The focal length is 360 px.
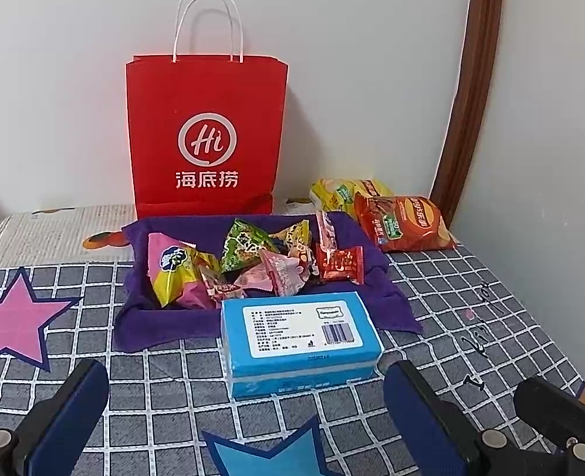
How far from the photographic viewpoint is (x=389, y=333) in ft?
1.456

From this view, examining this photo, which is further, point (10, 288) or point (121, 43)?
point (121, 43)

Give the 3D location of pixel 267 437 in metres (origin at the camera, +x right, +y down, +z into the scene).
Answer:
(-0.019, 0.186, 0.301)

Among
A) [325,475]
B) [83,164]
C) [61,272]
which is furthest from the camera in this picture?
[83,164]

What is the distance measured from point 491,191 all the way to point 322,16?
51.7 centimetres

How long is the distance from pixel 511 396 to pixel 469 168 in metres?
0.575

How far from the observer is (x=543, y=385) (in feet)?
0.350

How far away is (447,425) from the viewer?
0.076m

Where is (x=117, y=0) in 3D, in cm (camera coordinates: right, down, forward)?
(-25.8, -38.4, 43.0)

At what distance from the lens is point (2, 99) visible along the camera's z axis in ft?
1.415

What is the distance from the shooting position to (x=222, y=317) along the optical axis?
0.360 metres

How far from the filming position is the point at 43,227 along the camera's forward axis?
51.4 centimetres

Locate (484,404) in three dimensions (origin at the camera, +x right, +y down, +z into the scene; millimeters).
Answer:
(236, 190, 353)

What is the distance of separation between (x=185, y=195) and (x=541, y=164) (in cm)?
68.4

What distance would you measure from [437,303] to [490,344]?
0.339 feet

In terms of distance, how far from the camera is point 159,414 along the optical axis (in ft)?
0.974

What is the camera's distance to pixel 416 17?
0.606 metres

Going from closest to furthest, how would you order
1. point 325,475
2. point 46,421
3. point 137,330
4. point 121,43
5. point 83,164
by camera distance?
point 46,421, point 325,475, point 137,330, point 121,43, point 83,164

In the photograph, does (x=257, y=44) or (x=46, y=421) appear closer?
(x=46, y=421)

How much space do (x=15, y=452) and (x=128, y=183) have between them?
61.8cm

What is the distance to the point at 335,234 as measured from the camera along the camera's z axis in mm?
582

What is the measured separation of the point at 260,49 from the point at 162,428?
1.895 feet

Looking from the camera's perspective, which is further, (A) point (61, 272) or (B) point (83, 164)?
(B) point (83, 164)
